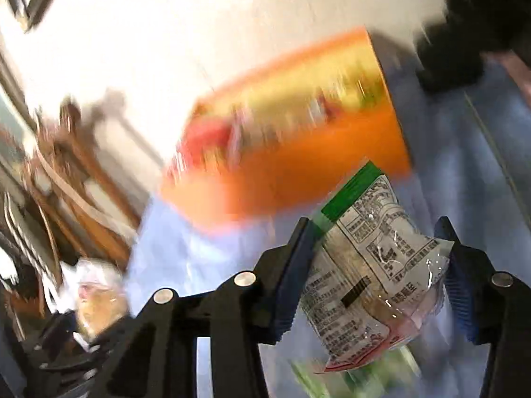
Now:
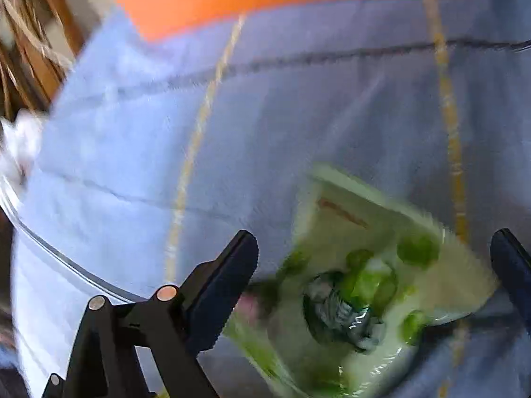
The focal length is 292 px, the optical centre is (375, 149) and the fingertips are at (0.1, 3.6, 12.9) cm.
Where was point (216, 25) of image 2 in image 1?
[254, 222]
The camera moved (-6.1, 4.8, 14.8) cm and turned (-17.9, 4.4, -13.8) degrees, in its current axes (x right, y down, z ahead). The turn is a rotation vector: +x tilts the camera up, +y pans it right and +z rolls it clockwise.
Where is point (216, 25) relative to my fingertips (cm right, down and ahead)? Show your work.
Match in image 1: (254, 222)
Lens distortion: too large to triangulate
Estimated depth: about 20.5 cm
Right of the camera: about -13.6 cm
Down from the camera: about -10.6 cm
From the fingertips = (right, down, depth) - fingertips = (-13.6, -10.6, 20.5) - (0.1, 3.6, 12.9) = (-13.7, -14.2, 7.6) cm
Between the fingers? no
